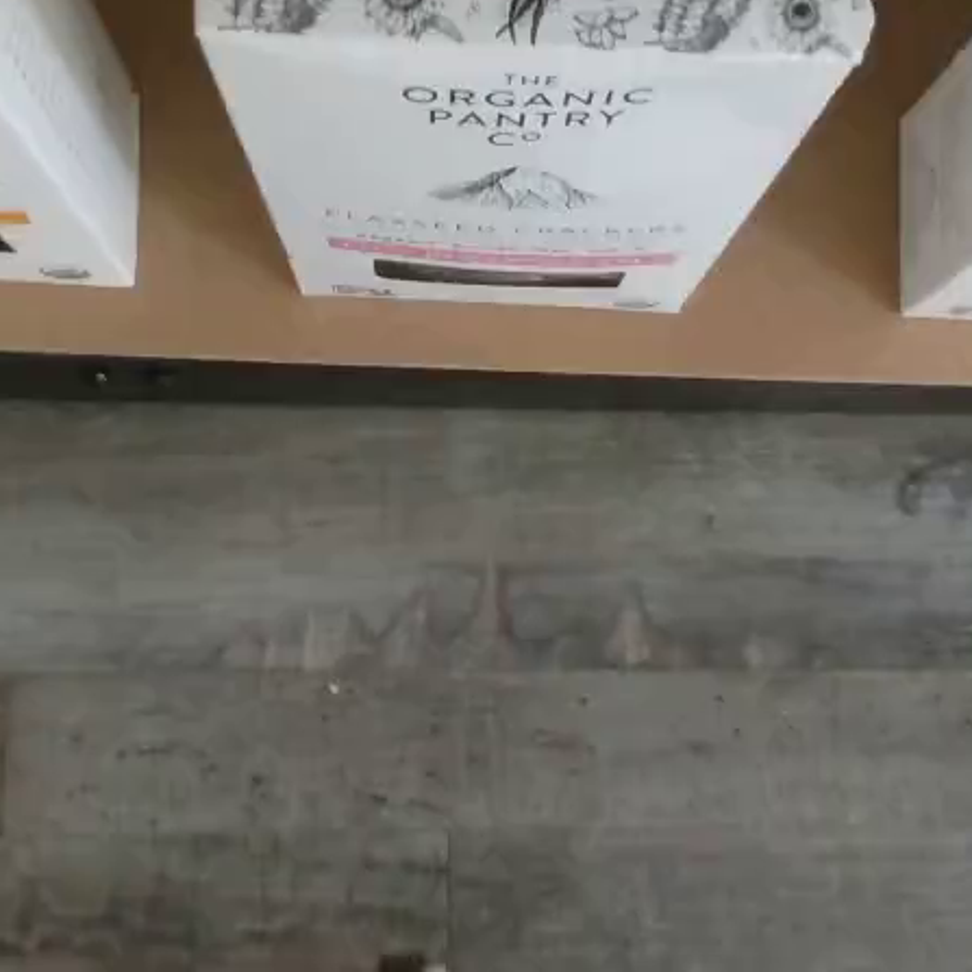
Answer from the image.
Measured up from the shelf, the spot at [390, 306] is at 0.0 cm.
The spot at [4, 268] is 1.8 cm above the shelf.
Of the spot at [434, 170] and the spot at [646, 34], the spot at [434, 170] is lower.
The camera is 40.5 cm above the shelf.
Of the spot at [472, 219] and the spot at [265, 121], the spot at [472, 219] is lower.
